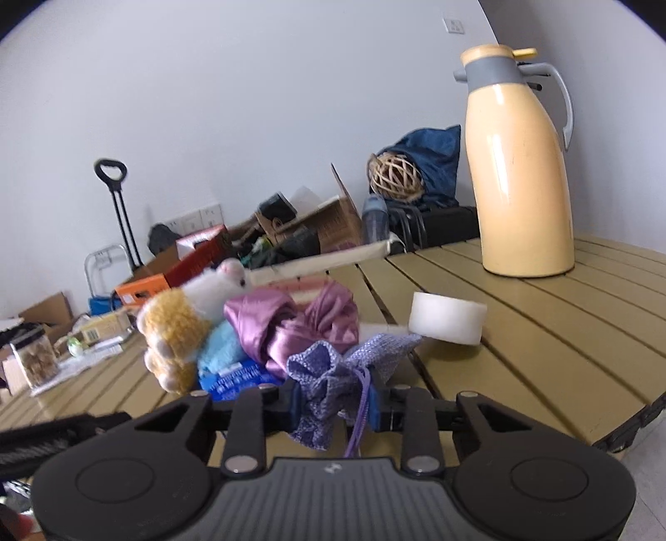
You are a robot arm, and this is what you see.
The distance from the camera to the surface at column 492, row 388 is eighteen centimetres.
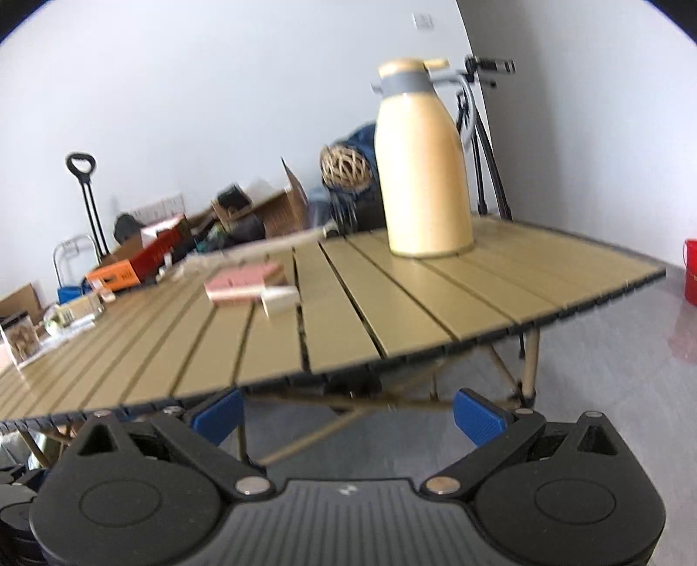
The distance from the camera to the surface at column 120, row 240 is one hundred five centimetres.
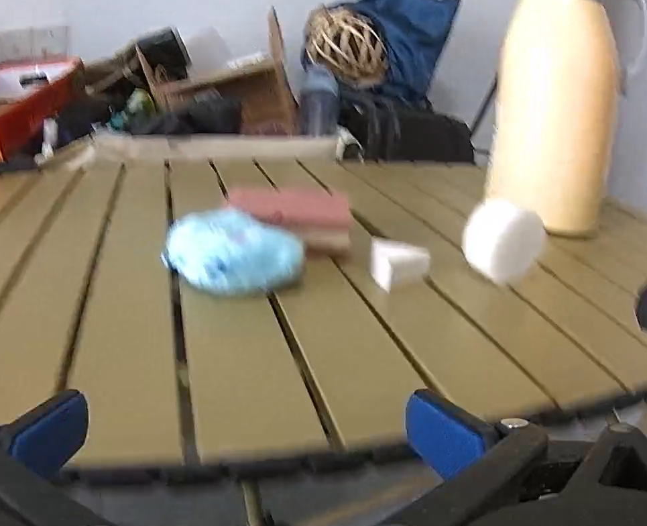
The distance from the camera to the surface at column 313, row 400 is twenty-three centimetres.
